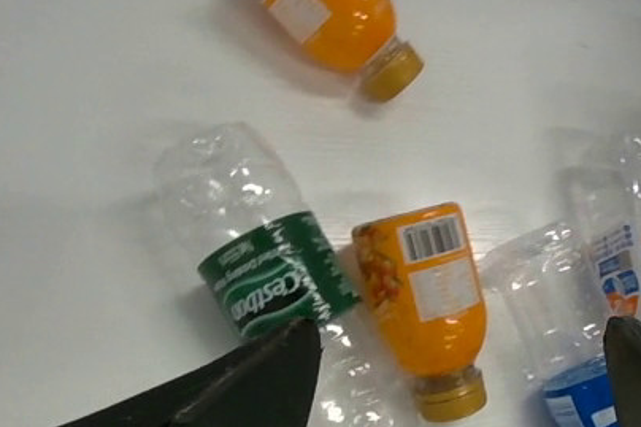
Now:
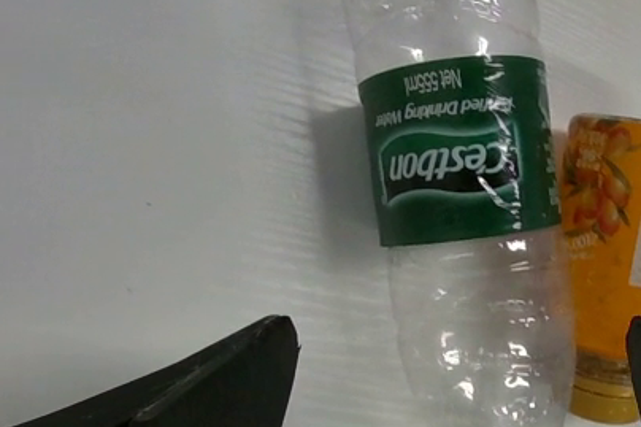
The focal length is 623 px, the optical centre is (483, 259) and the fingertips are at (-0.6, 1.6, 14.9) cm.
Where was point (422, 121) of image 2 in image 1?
[239, 278]
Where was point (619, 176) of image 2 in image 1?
[385, 258]
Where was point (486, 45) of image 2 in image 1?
[265, 217]
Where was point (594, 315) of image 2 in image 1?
[413, 350]
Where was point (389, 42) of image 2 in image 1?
[210, 232]
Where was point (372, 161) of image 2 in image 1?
[222, 313]
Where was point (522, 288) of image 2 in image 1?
[348, 352]
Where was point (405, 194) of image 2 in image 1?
[247, 325]
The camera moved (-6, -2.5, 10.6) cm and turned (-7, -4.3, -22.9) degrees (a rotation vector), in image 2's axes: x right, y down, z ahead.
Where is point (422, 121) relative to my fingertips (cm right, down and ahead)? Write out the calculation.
Same point in image 1: (239, 278)
Lens distortion: small
Corrected for the turn = (239, 278) rotated by (7, 4.3, 22.9) degrees = (314, 118)
Disparity in x = 314 − 422 = -108 px
Pixels from centre = 314 − 483 = -169 px
Depth = (focal length × move right − pixels from centre × move ahead) ÷ disparity = (623 × (-6) − (-169) × 10.6) ÷ (-108) = (-3738 − (-1791.4)) ÷ (-108) = -1946.6 ÷ (-108) = 18.0 cm
Right of the camera = (x − centre x) × depth ÷ focal length = (422 − 483) × 18.0 ÷ 623 = -1.8 cm
Down from the camera = (y − centre y) × depth ÷ focal length = (121 − 259) × 18.0 ÷ 623 = -4.0 cm
Offset = (right, down, depth) − fingertips = (-1.8, -4.0, 18.0) − (-0.6, 1.6, 14.9) = (-1.2, -5.6, 3.1) cm
Is that point where the fingertips would close? no
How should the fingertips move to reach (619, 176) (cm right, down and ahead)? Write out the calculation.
Same point in image 1: (385, 258)
Lens distortion: small
Corrected for the turn = (385, 258) rotated by (7, 4.3, 22.9) degrees = (454, 155)
Disparity in x = 454 − 619 = -165 px
Pixels from centre = 454 − 483 = -29 px
Depth = (focal length × move right − pixels from centre × move ahead) ÷ disparity = (623 × (-6) − (-29) × 10.6) ÷ (-165) = (-3738 − (-307.4)) ÷ (-165) = -3430.6 ÷ (-165) = 20.8 cm
Right of the camera = (x − centre x) × depth ÷ focal length = (619 − 483) × 20.8 ÷ 623 = 4.5 cm
Down from the camera = (y − centre y) × depth ÷ focal length = (176 − 259) × 20.8 ÷ 623 = -2.8 cm
Offset = (right, down, depth) − fingertips = (4.5, -2.8, 20.8) − (-0.6, 1.6, 14.9) = (5.1, -4.4, 5.9) cm
Is that point where the fingertips would close? no
